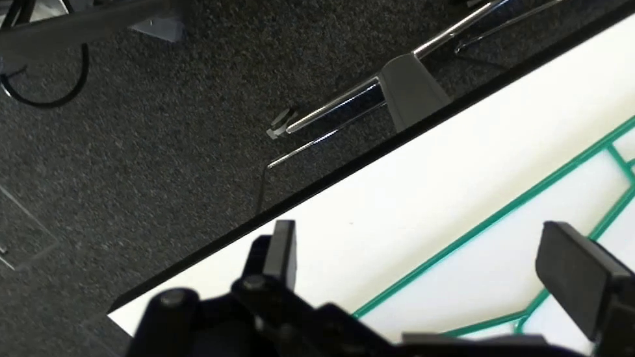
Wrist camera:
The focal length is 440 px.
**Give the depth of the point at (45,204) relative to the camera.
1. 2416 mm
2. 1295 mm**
2

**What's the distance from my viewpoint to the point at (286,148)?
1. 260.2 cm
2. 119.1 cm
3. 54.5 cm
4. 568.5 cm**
2

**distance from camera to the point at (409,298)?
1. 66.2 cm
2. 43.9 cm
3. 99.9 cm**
2

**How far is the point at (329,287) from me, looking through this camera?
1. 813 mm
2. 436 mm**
2

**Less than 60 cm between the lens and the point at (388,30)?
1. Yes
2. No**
2

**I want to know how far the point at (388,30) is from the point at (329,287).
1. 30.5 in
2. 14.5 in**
1

